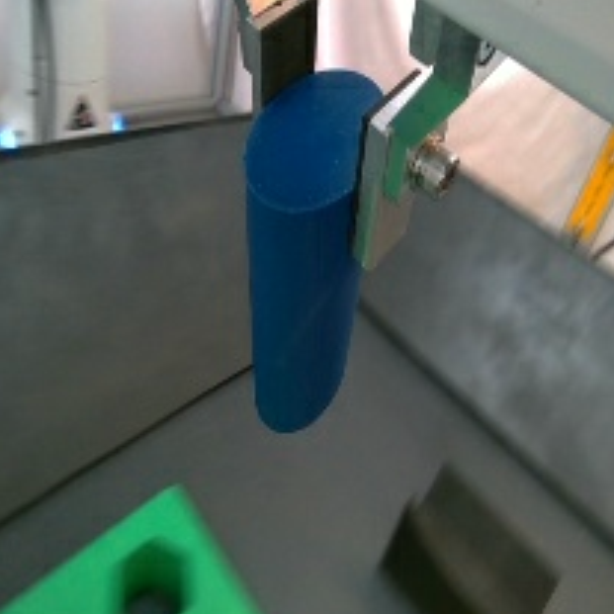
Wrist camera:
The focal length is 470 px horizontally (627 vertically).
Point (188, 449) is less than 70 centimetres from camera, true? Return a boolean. True
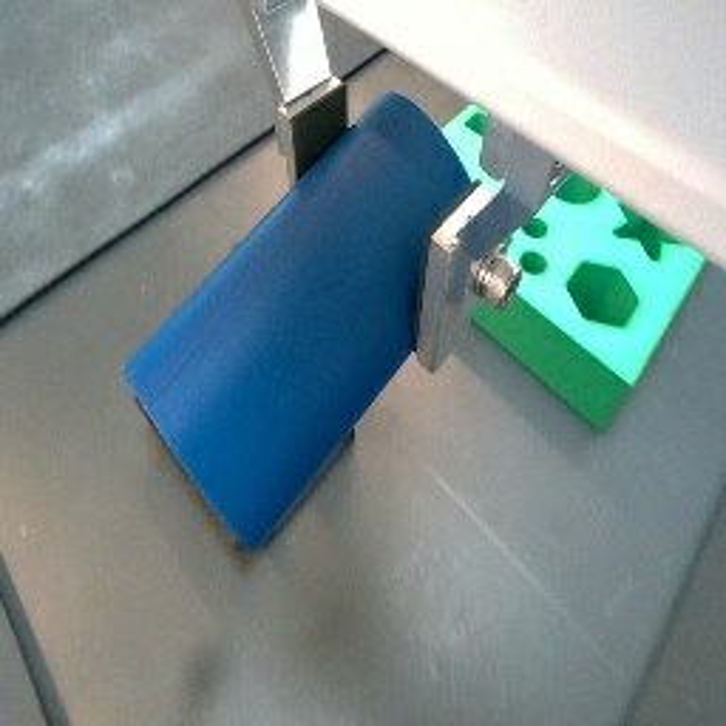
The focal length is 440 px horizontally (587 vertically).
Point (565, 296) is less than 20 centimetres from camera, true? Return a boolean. False
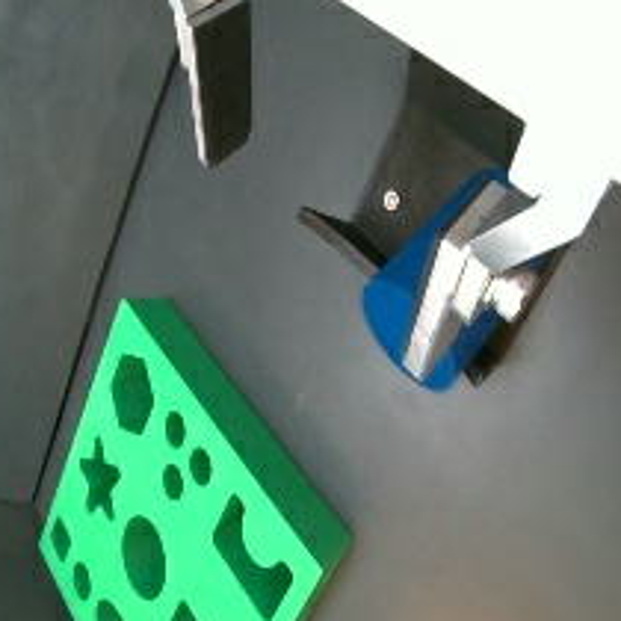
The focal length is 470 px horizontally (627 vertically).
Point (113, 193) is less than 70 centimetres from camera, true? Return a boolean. True
